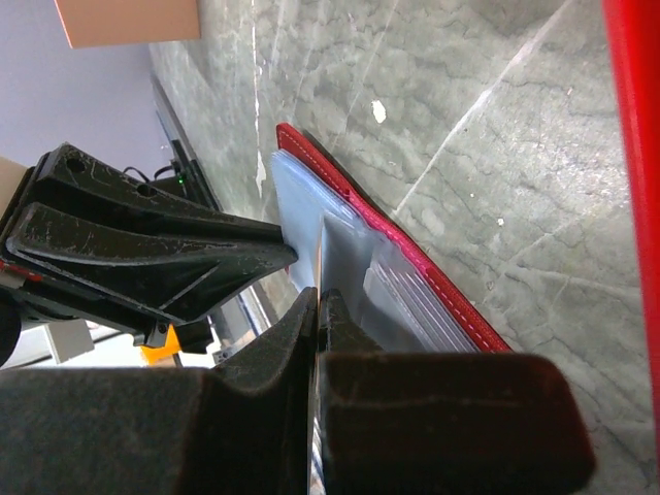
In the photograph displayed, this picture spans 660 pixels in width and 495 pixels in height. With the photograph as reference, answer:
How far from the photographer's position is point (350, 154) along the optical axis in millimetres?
153

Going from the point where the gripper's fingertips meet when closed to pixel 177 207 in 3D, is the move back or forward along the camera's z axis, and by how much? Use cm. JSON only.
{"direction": "forward", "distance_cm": 5.7}

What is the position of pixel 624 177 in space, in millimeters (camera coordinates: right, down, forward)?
(50, -12, 70)

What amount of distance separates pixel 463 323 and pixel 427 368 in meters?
0.088

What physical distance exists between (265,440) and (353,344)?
0.038 metres

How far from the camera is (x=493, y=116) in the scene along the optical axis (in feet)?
0.297

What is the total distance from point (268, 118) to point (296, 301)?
0.429ft

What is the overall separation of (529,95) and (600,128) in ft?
0.053

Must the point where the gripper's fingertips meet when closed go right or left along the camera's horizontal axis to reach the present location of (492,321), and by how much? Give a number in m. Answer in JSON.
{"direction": "right", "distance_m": 0.045}

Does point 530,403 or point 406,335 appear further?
point 406,335

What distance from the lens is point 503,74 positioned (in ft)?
0.280

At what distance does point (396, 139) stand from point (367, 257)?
0.043 m

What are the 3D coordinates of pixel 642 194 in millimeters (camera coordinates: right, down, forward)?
(51, -8, 67)

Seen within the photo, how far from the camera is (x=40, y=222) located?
0.563 ft

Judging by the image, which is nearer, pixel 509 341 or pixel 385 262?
pixel 509 341

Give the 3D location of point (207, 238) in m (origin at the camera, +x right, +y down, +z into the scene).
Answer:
(-0.066, -0.003, 0.206)

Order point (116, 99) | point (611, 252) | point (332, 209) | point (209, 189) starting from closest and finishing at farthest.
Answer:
point (611, 252) → point (332, 209) → point (209, 189) → point (116, 99)

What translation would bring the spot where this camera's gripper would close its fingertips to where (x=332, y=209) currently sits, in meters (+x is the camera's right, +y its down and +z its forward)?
(0.001, -0.030, 0.009)

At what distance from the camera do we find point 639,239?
70mm

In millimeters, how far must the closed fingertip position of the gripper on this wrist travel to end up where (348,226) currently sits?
25

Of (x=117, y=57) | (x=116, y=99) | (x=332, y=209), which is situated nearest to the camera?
(x=332, y=209)

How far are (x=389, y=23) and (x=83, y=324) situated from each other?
1.232m

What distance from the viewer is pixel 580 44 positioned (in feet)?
0.230

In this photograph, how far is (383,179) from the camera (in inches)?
5.42

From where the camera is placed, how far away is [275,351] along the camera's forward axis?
88mm

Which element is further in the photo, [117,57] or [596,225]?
[117,57]

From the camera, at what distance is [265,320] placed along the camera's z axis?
38.8cm
